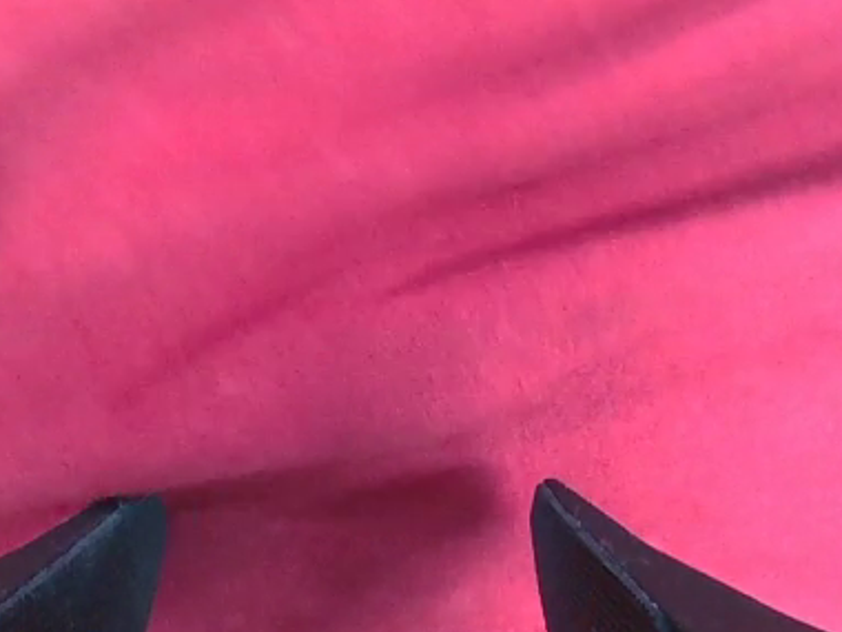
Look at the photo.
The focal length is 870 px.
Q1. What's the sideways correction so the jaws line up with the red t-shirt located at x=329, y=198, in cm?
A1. left 0.1

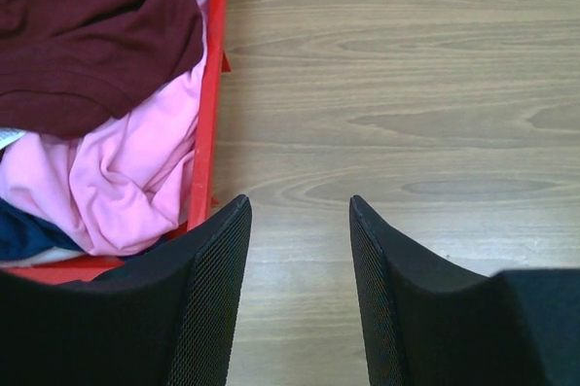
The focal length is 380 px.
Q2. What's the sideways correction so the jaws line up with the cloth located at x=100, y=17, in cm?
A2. left 16.3

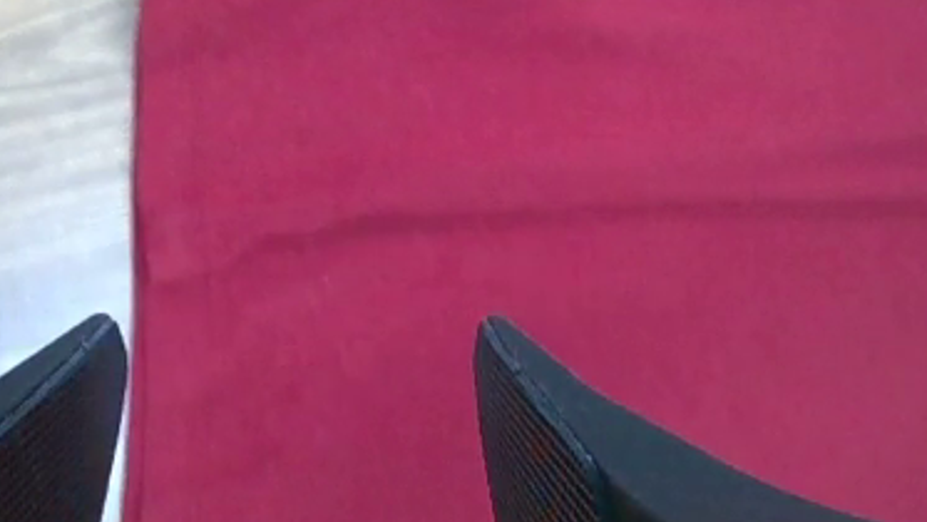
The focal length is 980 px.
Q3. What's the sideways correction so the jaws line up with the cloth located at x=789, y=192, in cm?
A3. right 19.2

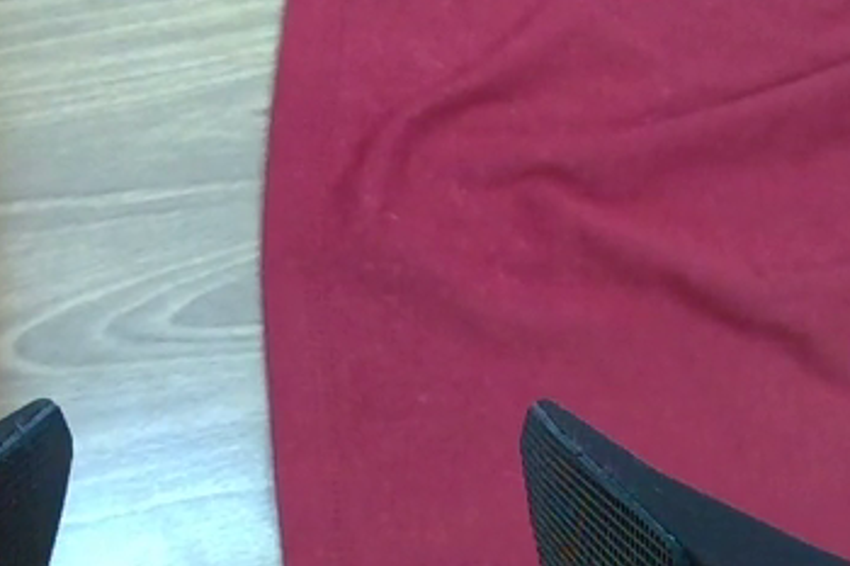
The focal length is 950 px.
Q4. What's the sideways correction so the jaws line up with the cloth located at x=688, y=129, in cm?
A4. right 14.8

